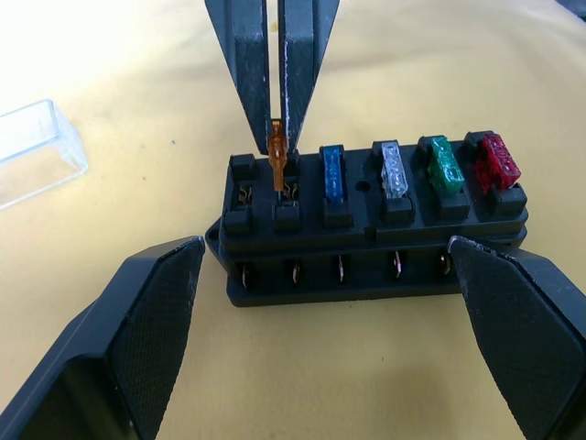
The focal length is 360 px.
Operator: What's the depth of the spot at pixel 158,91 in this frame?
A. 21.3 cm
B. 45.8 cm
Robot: A
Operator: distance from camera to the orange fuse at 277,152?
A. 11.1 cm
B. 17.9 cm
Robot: A
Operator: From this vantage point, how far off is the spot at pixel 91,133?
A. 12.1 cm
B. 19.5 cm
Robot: B
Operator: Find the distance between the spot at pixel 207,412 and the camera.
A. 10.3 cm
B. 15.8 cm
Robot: A
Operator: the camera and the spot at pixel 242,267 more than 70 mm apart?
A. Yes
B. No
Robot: A
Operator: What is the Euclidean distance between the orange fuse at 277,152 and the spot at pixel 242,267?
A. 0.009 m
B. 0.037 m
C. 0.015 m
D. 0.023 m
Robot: B
